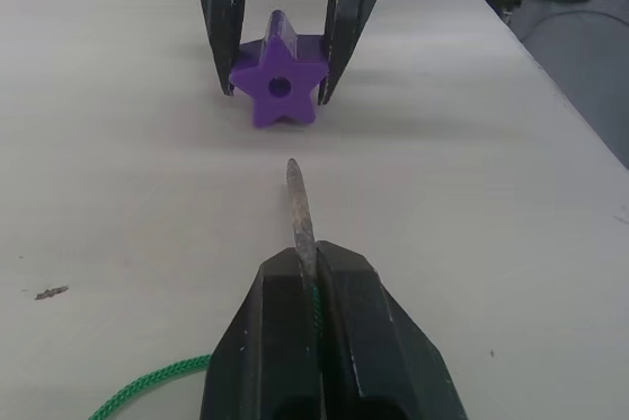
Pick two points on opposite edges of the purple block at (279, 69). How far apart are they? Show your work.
Physical span ≈ 3.6 cm
Endpoints: (264, 125), (291, 27)
Apparent span = sqrt((291 - 264)^2 + (125 - 27)^2) = 102 px
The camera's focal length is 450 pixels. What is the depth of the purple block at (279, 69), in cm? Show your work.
Distance = focal length * physical span / apparent span = 450 * 3.6 / 102 = 15.9 cm
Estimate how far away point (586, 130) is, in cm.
15.9
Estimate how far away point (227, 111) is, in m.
0.173
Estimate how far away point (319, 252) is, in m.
0.089
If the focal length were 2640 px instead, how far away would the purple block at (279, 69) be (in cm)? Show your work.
Distance = focal length * physical span / apparent span = 2640 * 3.6 / 102 = 93.2 cm
